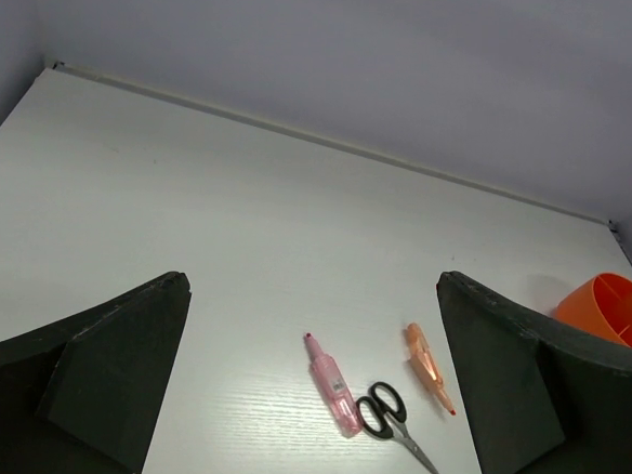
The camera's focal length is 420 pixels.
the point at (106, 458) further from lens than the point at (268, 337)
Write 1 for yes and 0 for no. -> 0
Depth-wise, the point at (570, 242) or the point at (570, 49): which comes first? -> The point at (570, 49).
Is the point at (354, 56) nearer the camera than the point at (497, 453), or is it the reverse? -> The point at (497, 453) is closer to the camera.
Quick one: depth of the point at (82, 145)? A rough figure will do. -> The camera is 55 centimeters from the point at (82, 145).
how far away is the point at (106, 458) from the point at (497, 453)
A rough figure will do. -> 9 centimeters
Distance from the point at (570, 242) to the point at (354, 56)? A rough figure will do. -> Straight line: 55 centimeters.
